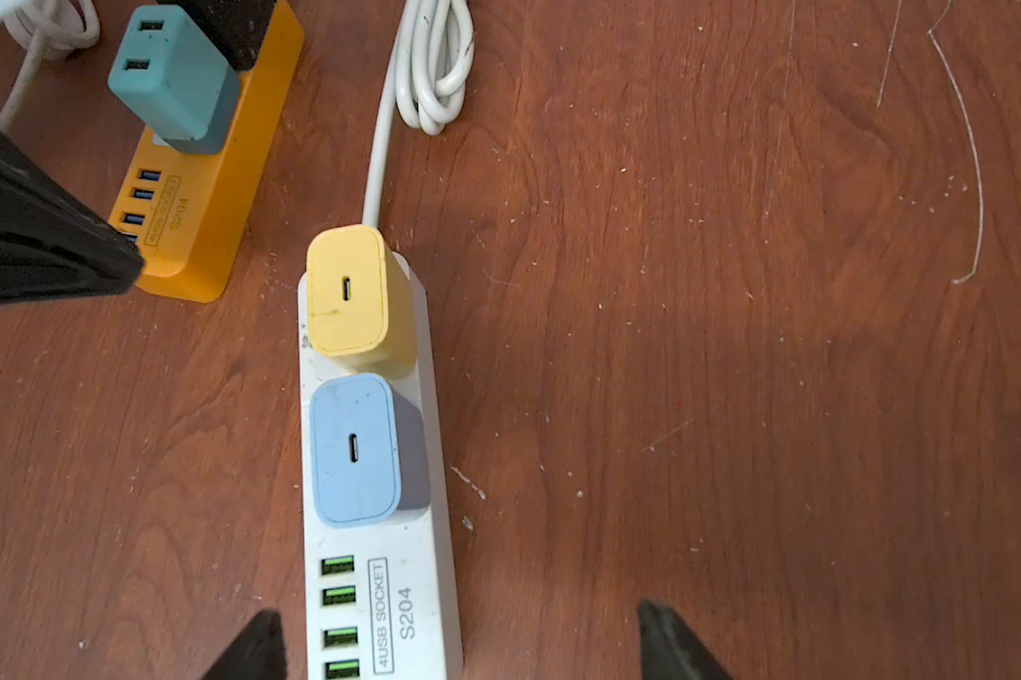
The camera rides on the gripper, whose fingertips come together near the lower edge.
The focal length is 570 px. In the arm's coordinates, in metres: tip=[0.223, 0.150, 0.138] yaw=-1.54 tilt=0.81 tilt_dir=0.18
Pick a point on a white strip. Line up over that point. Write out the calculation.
White strip: at (412, 647)
Spot straight below the gripper: (529, 587)
Error right in the image ≈ -0.038 m
Error up in the image ≈ -0.016 m
Image right, in the arm's axes = (cos(yaw), sin(yaw)) = (cos(-1.54), sin(-1.54)) = (0.031, -1.000)
Image up, in the arm's axes = (-sin(yaw), cos(yaw)) = (1.000, 0.031)
Move = error right × image right + error up × image up = -0.038 × (0.031, -1.000) + (-0.016) × (1.000, 0.031) = (-0.017, 0.038) m
New position = tip + move = (0.223, 0.150) + (-0.017, 0.038) = (0.206, 0.188) m
Length of the move = √((-0.017)² + 0.038²) = 0.042 m
Lined up before the move (within 0.02 m)? 0.042 ≥ 0.02, so no
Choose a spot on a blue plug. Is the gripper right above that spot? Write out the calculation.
Blue plug: at (355, 450)
Spot straight below the gripper: (529, 587)
Error right in the image ≈ -0.048 m
Error up in the image ≈ 0.039 m
Image right, in the arm's axes = (cos(yaw), sin(yaw)) = (cos(-1.54), sin(-1.54)) = (0.031, -1.000)
Image up, in the arm's axes = (-sin(yaw), cos(yaw)) = (1.000, 0.031)
Move = error right × image right + error up × image up = -0.048 × (0.031, -1.000) + 0.039 × (1.000, 0.031) = (0.038, 0.049) m
New position = tip + move = (0.223, 0.150) + (0.038, 0.049) = (0.261, 0.199) m
Length of the move = √(0.038² + 0.049²) = 0.062 m
Lined up (within 0.02 m)? 0.062 ≥ 0.02, so no
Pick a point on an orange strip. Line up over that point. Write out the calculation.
Orange strip: at (210, 195)
Spot straight below the gripper: (529, 587)
Error right in the image ≈ -0.142 m
Error up in the image ≈ 0.156 m
Image right, in the arm's axes = (cos(yaw), sin(yaw)) = (cos(-1.54), sin(-1.54)) = (0.031, -1.000)
Image up, in the arm's axes = (-sin(yaw), cos(yaw)) = (1.000, 0.031)
Move = error right × image right + error up × image up = -0.142 × (0.031, -1.000) + 0.156 × (1.000, 0.031) = (0.152, 0.147) m
New position = tip + move = (0.223, 0.150) + (0.152, 0.147) = (0.375, 0.297) m
Length of the move = √(0.152² + 0.147²) = 0.211 m
Lined up before the move (within 0.02 m)? 0.211 ≥ 0.02, so no
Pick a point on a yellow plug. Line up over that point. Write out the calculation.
Yellow plug: at (348, 289)
Spot straight below the gripper: (529, 587)
Error right in the image ≈ -0.054 m
Error up in the image ≈ 0.090 m
Image right, in the arm's axes = (cos(yaw), sin(yaw)) = (cos(-1.54), sin(-1.54)) = (0.031, -1.000)
Image up, in the arm's axes = (-sin(yaw), cos(yaw)) = (1.000, 0.031)
Move = error right × image right + error up × image up = -0.054 × (0.031, -1.000) + 0.090 × (1.000, 0.031) = (0.088, 0.057) m
New position = tip + move = (0.223, 0.150) + (0.088, 0.057) = (0.311, 0.207) m
Length of the move = √(0.088² + 0.057²) = 0.105 m
Lined up before the move (within 0.02 m)? 0.105 ≥ 0.02, so no
